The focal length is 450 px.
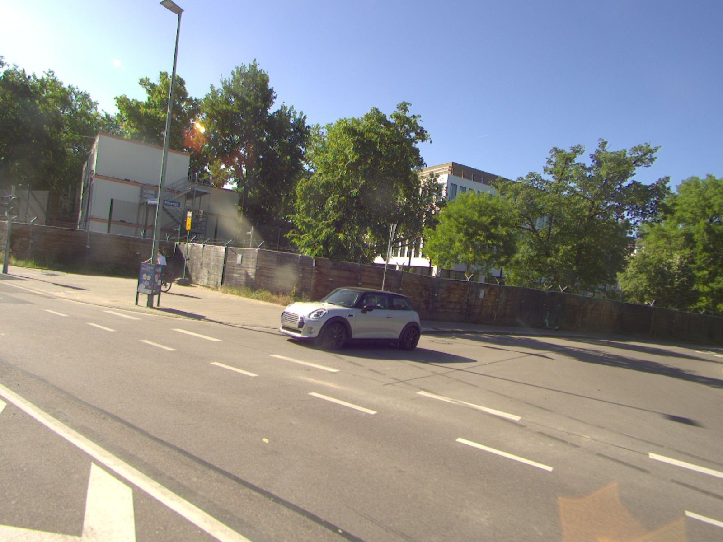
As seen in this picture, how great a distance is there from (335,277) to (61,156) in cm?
3558

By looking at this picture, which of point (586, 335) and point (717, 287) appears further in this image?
point (717, 287)

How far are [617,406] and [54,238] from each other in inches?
995

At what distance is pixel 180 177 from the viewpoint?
107ft

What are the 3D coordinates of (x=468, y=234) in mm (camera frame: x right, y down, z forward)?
(5945, -1958, 25261)

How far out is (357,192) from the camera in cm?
1924

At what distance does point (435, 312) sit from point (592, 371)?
10698 millimetres

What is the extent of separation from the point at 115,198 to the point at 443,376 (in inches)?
1152

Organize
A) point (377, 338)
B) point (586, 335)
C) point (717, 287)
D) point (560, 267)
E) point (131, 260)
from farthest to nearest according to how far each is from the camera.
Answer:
point (717, 287) > point (560, 267) > point (586, 335) > point (131, 260) > point (377, 338)

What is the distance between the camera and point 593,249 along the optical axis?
1207 inches

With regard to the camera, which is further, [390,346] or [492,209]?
[492,209]

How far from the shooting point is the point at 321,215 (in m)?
20.2

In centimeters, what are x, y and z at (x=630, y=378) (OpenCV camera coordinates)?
(715, 278, 1224)

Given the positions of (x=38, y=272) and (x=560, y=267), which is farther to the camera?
(x=560, y=267)

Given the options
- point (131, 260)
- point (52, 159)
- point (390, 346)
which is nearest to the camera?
point (390, 346)

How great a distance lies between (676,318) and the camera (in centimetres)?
3510

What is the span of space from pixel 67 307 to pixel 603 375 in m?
14.1

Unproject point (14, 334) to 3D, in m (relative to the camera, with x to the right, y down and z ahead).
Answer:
(-5.58, 0.98, 6.85)

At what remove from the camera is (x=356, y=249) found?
21612 millimetres

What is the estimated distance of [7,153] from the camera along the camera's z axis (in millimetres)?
42112

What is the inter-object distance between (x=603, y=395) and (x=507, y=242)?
16886mm

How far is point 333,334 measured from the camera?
9887 mm

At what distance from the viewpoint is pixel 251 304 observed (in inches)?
683
